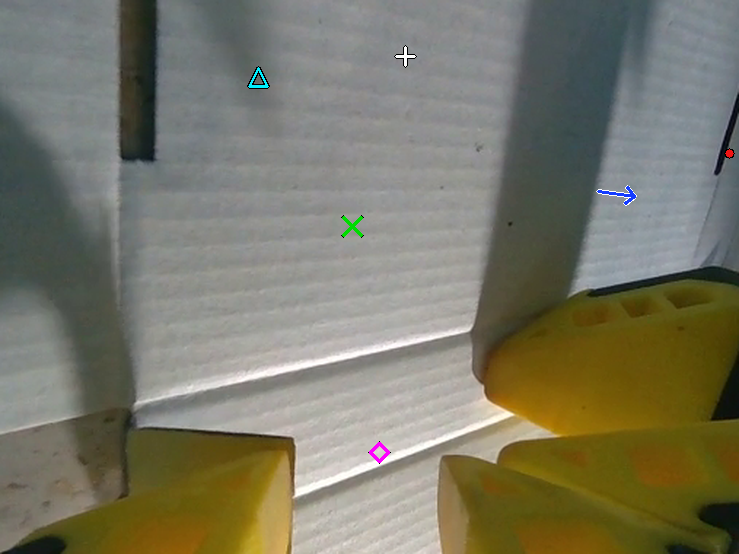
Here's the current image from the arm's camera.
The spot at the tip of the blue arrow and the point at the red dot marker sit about 6 cm from each other.
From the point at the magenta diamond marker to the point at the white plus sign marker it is 9 cm.
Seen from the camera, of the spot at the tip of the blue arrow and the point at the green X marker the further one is the spot at the tip of the blue arrow.
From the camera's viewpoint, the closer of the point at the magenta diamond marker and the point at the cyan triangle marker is the point at the cyan triangle marker.
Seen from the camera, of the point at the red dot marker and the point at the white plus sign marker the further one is the point at the red dot marker.
